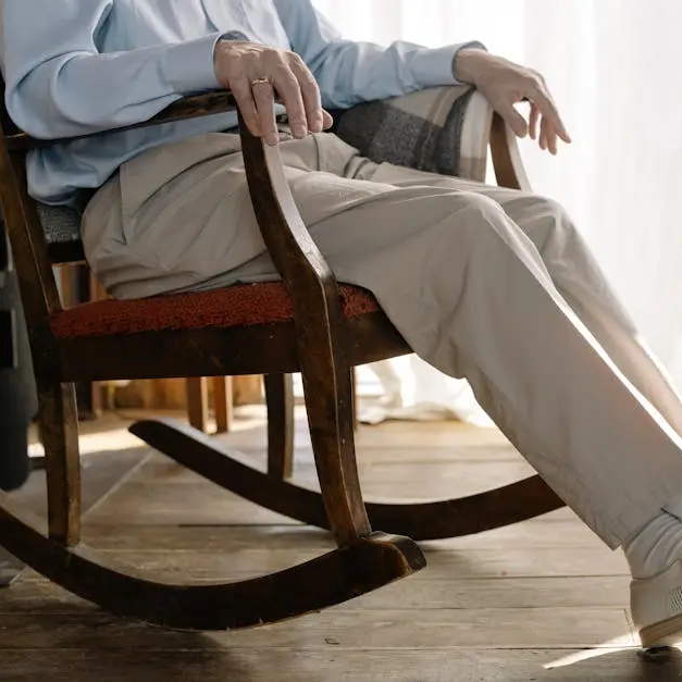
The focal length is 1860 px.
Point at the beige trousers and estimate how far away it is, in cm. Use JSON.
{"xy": [436, 295], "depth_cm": 254.6}
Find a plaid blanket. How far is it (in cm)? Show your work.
Pixel: (381, 138)
Opposite edges: (41, 223), (492, 115)
Size in the image = √((492 - 41)² + (223 - 115)²) = 464 px
Real size ≈ 74.7 cm
Depth = focal length · real size / size in the image = 1860 · 74.7 / 464 = 299.4 cm
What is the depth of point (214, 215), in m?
2.686
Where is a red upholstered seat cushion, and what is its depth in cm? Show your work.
Pixel: (193, 311)
Opposite edges: (52, 321), (372, 298)
Size in the image = √((372 - 52)² + (321 - 298)²) = 321 px
Real size ≈ 46.0 cm
Depth = focal length · real size / size in the image = 1860 · 46.0 / 321 = 266.5 cm
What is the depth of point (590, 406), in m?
2.426
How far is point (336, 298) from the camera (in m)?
2.554
